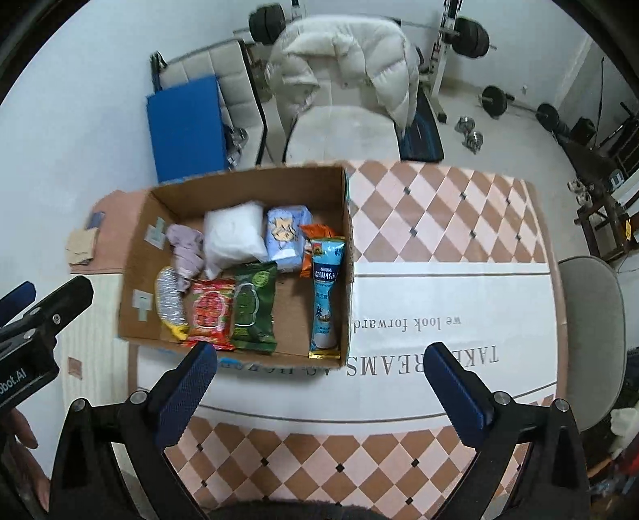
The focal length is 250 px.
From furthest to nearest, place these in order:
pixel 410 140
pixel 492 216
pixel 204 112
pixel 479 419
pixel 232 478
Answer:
pixel 410 140
pixel 204 112
pixel 492 216
pixel 232 478
pixel 479 419

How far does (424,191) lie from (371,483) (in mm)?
536

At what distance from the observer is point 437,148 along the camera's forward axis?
1.27 meters

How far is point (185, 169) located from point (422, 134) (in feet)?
4.27

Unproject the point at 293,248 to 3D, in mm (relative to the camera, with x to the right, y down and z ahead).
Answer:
(-40, -18, 384)

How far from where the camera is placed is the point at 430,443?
11.61 inches

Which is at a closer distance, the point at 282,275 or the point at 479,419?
the point at 479,419

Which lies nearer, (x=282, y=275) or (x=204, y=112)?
(x=282, y=275)

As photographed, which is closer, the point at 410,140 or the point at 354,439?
the point at 354,439

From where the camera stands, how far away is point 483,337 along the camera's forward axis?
13.61 inches

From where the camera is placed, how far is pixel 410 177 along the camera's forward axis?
0.45 metres

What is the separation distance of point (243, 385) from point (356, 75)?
1.11m

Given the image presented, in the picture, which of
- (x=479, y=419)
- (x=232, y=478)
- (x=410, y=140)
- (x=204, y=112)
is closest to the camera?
(x=479, y=419)

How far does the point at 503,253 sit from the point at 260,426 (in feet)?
1.76

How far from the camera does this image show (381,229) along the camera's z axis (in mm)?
423

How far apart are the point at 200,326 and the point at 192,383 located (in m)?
0.29

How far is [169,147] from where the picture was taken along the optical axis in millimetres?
797

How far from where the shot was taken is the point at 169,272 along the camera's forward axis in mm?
389

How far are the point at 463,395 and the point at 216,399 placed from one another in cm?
40.2

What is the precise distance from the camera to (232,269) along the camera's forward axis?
39.5cm

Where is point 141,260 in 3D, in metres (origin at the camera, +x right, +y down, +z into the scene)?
(-0.309, -0.004, 0.354)

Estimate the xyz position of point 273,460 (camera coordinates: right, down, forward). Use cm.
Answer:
(-7.6, 32.5, 30.6)

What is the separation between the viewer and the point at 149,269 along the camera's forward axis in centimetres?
37.6
